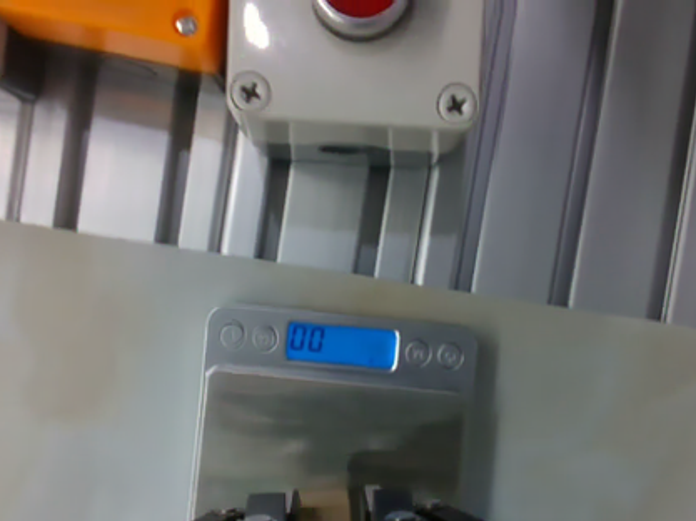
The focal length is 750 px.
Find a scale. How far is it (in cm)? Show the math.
Position in the image: (336, 391)
Edges: (203, 409), (462, 430)
Span in pixels = sqrt((462 - 203)^2 + (430 - 409)^2) = 260 px
True span ≈ 9.8 cm
Distance = focal length * true span / span in pixels = 750 * 9.8 / 260 = 28.3 cm
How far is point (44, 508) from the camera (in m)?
0.294
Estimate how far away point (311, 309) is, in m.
0.293
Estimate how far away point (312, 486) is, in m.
0.283
